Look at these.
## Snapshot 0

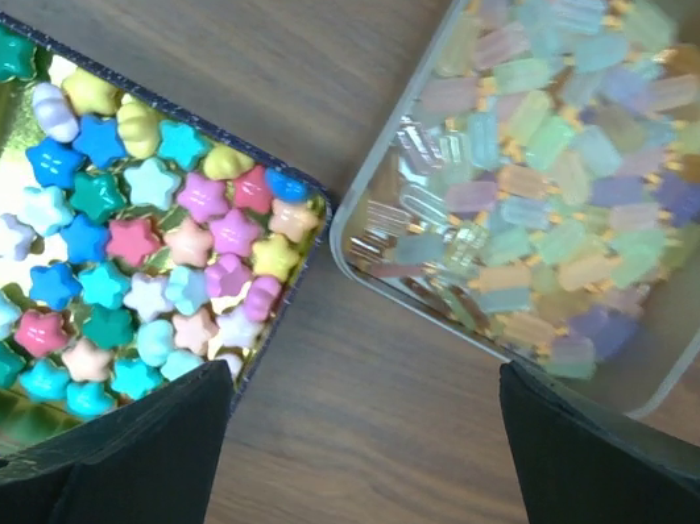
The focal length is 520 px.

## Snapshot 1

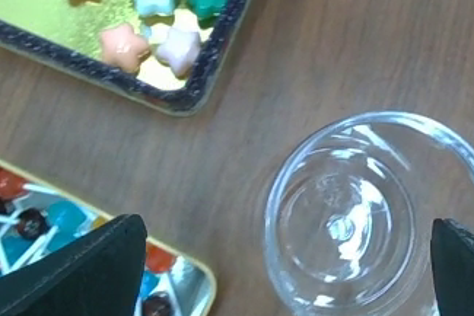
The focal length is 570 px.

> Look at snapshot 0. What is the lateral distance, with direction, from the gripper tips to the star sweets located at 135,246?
Left by 108 mm
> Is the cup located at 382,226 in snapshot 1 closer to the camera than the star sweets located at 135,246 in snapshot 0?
Nope
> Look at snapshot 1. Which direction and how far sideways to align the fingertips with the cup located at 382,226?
Right by 41 mm
